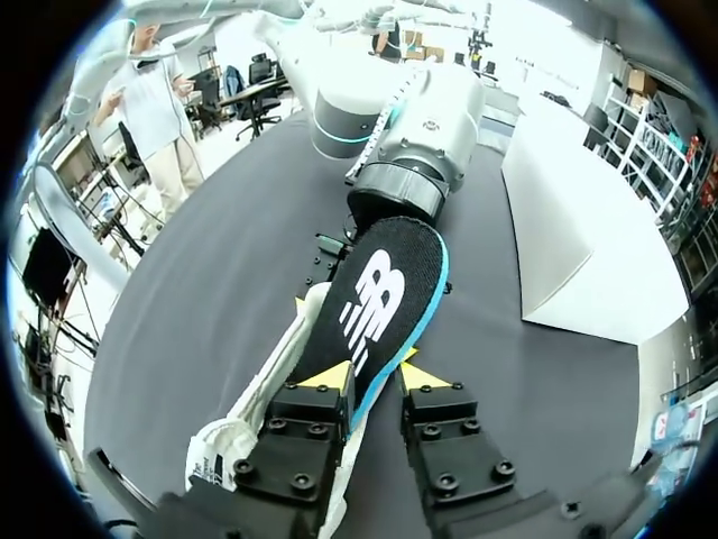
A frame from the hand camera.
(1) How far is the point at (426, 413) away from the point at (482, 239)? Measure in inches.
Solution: A straight line from the point at (426, 413) to the point at (482, 239) would be 11.9 in long.
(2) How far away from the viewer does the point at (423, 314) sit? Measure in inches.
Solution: The point at (423, 314) appears at a camera distance of 3.6 in.
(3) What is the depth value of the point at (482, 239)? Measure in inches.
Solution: The point at (482, 239) lies at roughly 12.5 in from the camera.
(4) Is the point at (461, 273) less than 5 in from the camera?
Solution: no
